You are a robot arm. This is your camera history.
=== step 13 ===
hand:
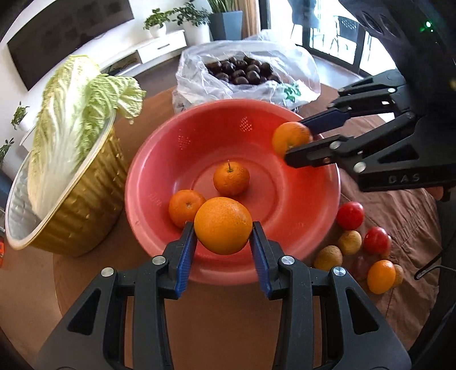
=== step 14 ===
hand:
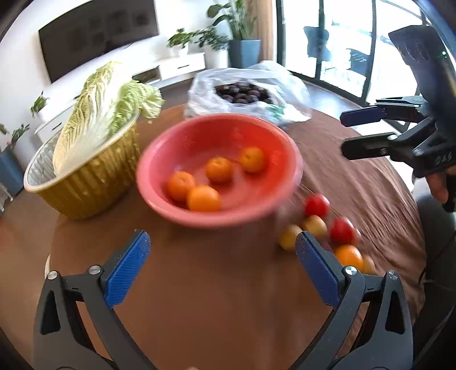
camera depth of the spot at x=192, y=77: 1.99 meters
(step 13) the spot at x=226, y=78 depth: 0.27 meters
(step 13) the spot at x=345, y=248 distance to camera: 0.13 meters
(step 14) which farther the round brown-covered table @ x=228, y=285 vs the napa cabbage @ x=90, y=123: The napa cabbage
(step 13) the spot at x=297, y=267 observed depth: 0.07 meters
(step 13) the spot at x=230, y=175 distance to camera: 0.17 meters
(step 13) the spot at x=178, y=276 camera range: 0.07 meters
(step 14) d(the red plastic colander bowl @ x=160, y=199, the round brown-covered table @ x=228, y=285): 0.11 meters
